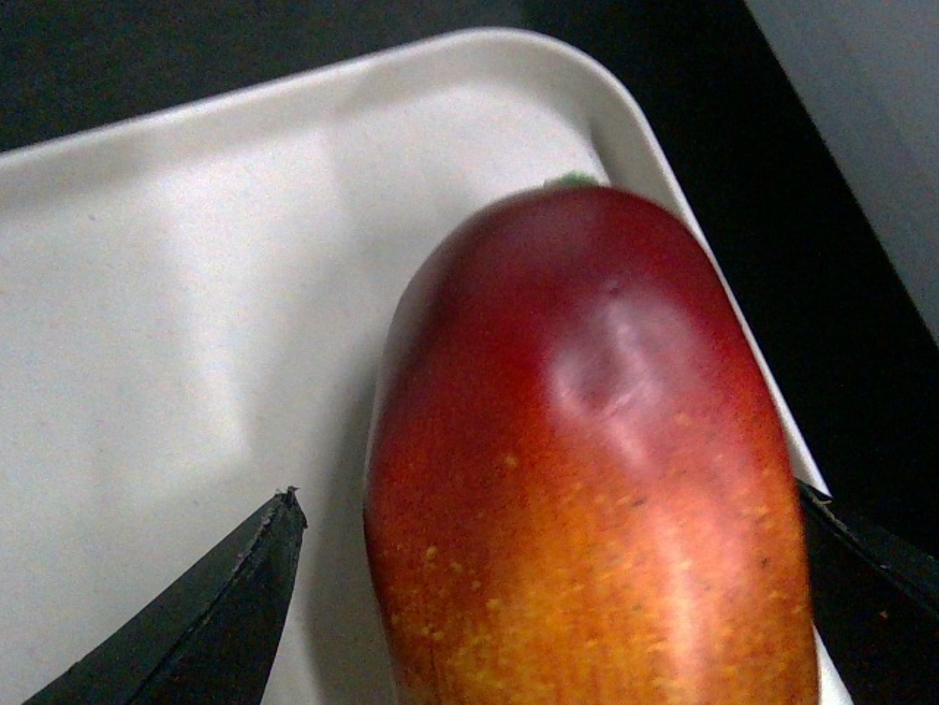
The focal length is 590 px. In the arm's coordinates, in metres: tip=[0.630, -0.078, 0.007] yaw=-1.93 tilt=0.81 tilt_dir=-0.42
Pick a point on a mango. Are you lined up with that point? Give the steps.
Mango: at (587, 470)
Where the gripper would land if it went straight down: (533, 498)
Error right in the image ≈ 0.002 m
Error up in the image ≈ 0.001 m
Image right, in the arm's axes = (cos(yaw), sin(yaw)) = (cos(-1.93), sin(-1.93)) = (-0.352, -0.936)
Image up, in the arm's axes = (-sin(yaw), cos(yaw)) = (0.936, -0.352)
Move = error right × image right + error up × image up = 0.002 × (-0.352, -0.936) + 0.001 × (0.936, -0.352) = (0.000, -0.002) m
Target = tip + move = (0.630, -0.078) + (0.000, -0.002) = (0.630, -0.080) m
Distance to move = √(0.000² + (-0.002)²) = 0.002 m
Lined up (within 0.02 m)? 0.002 < 0.02, so yes
